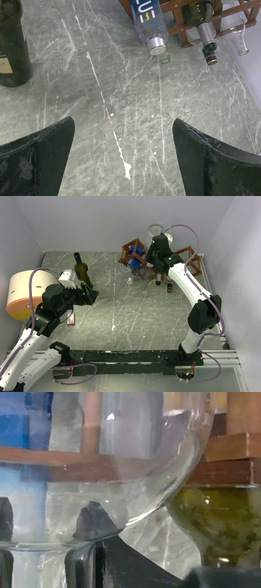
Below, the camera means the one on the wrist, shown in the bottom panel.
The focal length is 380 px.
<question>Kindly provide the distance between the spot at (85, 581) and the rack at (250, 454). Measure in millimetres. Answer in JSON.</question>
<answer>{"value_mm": 70}</answer>
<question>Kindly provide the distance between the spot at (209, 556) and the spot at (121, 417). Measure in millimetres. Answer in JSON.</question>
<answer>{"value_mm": 142}</answer>
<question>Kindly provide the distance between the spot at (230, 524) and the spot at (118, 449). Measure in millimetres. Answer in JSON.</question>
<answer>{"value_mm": 126}</answer>
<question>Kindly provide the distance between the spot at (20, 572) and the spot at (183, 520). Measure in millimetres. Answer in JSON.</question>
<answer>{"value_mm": 130}</answer>
